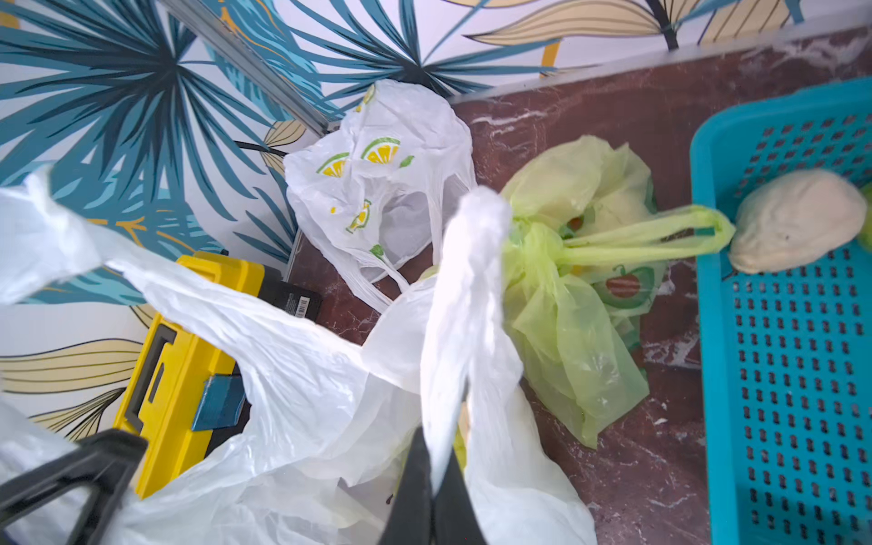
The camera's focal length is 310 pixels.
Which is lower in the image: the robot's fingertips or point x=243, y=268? the robot's fingertips
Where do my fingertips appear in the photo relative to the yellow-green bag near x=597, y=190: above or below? below
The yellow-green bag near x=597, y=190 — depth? 30.1 cm
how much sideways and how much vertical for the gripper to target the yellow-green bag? 16.4 cm to the right / 1.8 cm up
